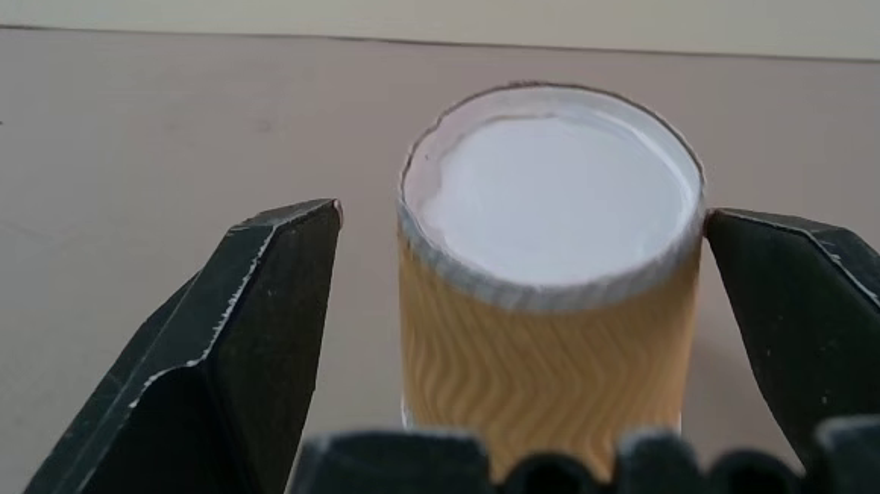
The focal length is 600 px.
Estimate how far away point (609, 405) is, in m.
0.09
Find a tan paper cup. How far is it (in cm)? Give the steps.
Position in the image: (551, 199)
Edges: (401, 281), (695, 281)
Size in pixels = 695 - 401 = 294 px
Physical size ~ 4.6 cm
Distance = focal length * physical size / size in pixels = 600 * 4.6 / 294 = 9.4 cm
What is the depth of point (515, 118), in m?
0.11
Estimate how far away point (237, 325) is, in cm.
6.2
